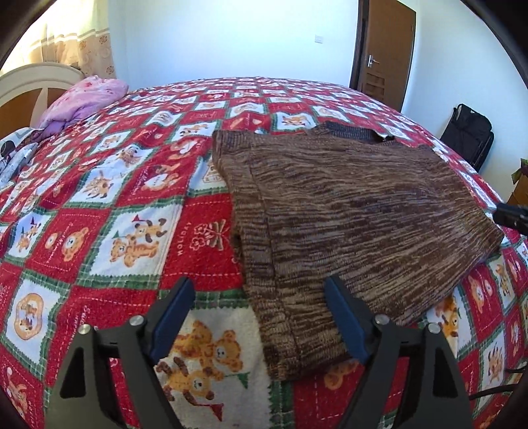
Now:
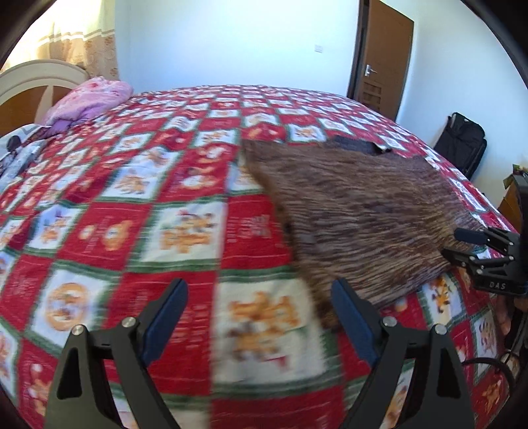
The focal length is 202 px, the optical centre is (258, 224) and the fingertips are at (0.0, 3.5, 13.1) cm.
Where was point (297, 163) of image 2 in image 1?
[268, 153]
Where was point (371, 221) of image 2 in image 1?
[359, 225]
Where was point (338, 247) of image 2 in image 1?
[306, 267]
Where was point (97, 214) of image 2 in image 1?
[63, 221]
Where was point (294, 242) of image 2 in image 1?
[244, 261]
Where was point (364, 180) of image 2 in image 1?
[355, 171]
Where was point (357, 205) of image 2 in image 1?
[343, 204]
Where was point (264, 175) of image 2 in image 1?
[226, 170]
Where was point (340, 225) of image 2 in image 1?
[314, 236]
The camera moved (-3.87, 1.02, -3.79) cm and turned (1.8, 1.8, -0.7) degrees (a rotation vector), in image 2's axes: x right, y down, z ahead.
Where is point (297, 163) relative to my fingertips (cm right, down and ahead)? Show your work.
Same point in image 1: (268, 153)
Lens distortion: small
With the camera's turn undone = (268, 153) rotated by (-1.8, -1.8, 0.7) degrees = (262, 160)
Parallax in x = 262 - 297 = -35 px
Pixels from centre = 262 - 258 = 4 px
Depth = (focal length * move right - pixels from centre * move ahead) / parallax = (202 * (-3.87) - 4 * (-3.79)) / (-35) = (-781.74 - (-15.16)) / (-35) = -766.58 / (-35) = 21.9 cm
Right of the camera: about 4.4 cm
Down from the camera: about -7.0 cm
From the fingertips = (right, down, depth) - fingertips = (4.4, -7.0, 21.9) - (0.0, 3.5, 13.1) = (4.4, -10.5, 8.8) cm
Between the fingers? no
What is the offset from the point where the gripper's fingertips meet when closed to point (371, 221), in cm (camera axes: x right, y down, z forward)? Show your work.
Same point in image 1: (359, 225)
Lens distortion: too large to triangulate
Estimated depth: about 17.6 cm
Right of the camera: about 11.1 cm
Down from the camera: about -0.3 cm
From the fingertips = (right, down, depth) - fingertips = (11.1, -0.3, 17.6) - (0.0, 3.5, 13.1) = (11.1, -3.8, 4.5) cm
Between the fingers? no
